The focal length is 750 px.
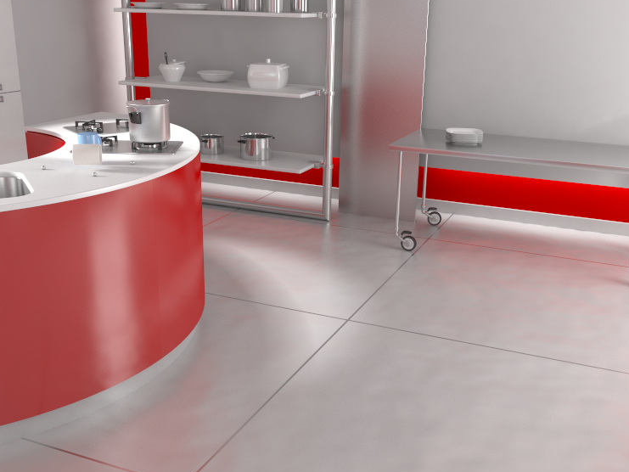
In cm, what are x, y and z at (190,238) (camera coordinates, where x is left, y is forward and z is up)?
(54, 330, -1)

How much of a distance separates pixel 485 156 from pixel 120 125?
207 centimetres

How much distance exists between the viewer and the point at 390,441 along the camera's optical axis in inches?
108

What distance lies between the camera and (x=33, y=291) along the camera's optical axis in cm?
258

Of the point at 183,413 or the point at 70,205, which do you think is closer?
the point at 70,205

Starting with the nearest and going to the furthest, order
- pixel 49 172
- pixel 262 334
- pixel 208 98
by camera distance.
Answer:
pixel 49 172 → pixel 262 334 → pixel 208 98

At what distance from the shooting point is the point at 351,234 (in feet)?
16.9

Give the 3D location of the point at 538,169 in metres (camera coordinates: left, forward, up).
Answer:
(-1.51, 5.07, 0.45)

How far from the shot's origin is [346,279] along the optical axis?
432 centimetres

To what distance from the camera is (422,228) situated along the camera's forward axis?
5309 millimetres

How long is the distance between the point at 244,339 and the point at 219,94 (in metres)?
2.87

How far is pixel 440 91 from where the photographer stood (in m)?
5.20

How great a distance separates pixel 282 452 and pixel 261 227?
2741 millimetres

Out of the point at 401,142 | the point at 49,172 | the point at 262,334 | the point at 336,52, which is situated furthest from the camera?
the point at 336,52

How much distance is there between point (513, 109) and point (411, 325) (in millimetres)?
2021

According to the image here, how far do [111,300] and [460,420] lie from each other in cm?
141

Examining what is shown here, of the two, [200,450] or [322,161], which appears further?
[322,161]

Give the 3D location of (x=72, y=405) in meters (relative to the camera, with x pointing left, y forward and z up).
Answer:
(0.91, 2.83, -0.64)

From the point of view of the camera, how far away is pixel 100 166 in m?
3.01

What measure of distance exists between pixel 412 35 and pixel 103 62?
2.61m

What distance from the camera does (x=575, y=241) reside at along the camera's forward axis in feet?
16.7

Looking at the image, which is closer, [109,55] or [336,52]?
[336,52]

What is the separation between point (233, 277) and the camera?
4.33m
